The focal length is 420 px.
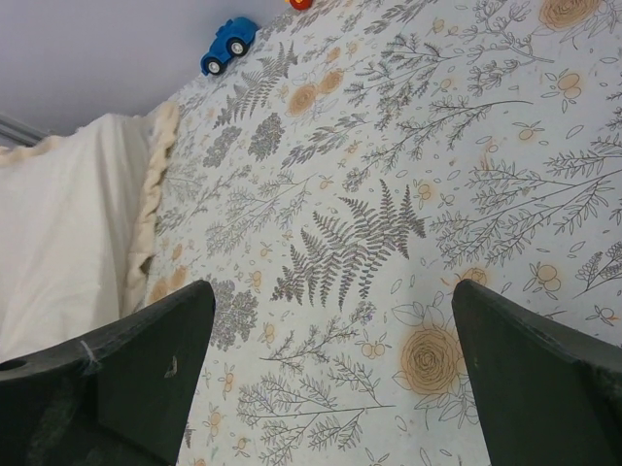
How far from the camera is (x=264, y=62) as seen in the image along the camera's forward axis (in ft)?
1.800

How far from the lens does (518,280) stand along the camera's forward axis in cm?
24.1

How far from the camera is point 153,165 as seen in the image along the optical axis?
657 millimetres

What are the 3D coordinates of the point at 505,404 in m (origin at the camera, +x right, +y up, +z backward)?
(0.049, -0.043, -0.101)

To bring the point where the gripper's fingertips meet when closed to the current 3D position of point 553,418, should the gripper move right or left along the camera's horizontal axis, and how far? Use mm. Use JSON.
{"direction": "right", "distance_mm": 39}

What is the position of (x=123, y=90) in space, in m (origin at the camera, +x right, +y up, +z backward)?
(-0.323, 0.247, -0.746)

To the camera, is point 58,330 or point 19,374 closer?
point 19,374

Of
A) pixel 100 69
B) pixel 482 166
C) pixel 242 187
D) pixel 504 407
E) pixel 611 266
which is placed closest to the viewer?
pixel 504 407

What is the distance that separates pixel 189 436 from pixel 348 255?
22.7 cm

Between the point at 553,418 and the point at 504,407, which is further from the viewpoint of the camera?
the point at 504,407

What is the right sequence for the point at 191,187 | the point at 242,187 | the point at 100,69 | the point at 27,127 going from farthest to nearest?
1. the point at 27,127
2. the point at 100,69
3. the point at 191,187
4. the point at 242,187

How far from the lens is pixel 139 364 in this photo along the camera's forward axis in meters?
0.096

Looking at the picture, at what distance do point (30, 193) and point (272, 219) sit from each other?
1.448ft

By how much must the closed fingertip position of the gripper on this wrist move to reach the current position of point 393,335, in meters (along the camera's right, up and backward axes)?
(0.048, -0.050, -0.135)

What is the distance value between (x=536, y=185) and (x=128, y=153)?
59.5cm

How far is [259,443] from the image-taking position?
33.1 cm

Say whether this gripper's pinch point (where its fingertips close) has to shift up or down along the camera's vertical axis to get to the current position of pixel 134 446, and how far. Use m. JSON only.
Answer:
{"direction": "down", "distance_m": 0.027}

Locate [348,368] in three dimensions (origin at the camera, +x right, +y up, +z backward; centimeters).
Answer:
(2.7, -9.7, -29.9)

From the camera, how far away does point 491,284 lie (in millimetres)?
251

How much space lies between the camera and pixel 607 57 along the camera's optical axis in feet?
0.822

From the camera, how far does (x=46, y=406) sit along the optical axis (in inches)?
2.61

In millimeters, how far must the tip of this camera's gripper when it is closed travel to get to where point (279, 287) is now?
234

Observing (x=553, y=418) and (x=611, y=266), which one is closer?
(x=553, y=418)

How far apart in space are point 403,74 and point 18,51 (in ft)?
2.072

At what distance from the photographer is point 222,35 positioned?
59.6 centimetres

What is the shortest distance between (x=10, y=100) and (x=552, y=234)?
2.947 ft

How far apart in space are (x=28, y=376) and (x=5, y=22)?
75.6 cm
